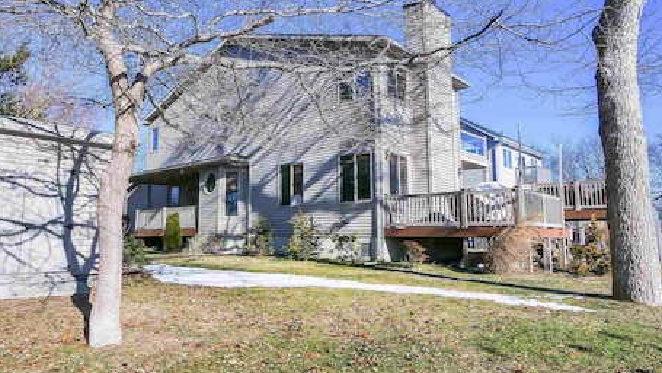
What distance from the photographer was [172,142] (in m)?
20.7

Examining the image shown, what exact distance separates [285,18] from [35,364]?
174 inches

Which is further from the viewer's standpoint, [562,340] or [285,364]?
[562,340]

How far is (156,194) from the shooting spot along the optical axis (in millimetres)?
22806

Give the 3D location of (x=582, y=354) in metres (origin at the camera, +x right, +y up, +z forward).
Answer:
(2.36, -1.59, 4.77)

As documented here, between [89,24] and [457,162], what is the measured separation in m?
14.8

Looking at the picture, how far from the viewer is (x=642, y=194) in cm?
785

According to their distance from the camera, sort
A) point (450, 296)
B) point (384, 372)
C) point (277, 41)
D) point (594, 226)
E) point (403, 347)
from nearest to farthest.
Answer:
point (384, 372) → point (403, 347) → point (277, 41) → point (450, 296) → point (594, 226)

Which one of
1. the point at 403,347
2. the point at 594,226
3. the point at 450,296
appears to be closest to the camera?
the point at 403,347

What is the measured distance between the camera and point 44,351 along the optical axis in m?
4.41

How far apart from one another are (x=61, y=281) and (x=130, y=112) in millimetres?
4782

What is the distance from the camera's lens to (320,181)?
16.0 meters

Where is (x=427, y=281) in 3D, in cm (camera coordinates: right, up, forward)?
(196, -198, 1010)

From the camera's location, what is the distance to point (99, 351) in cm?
445

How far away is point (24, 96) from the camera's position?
14.7m

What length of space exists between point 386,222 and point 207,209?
714 centimetres

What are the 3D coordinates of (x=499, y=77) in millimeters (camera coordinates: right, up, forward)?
(1940, 1262, 5743)

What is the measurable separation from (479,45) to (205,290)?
5800 millimetres

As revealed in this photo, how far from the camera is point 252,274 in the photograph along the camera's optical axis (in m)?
10.5

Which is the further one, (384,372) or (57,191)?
(57,191)

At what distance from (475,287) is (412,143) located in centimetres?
773

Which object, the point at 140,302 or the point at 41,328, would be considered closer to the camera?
the point at 41,328

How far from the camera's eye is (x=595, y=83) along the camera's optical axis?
7.89 m
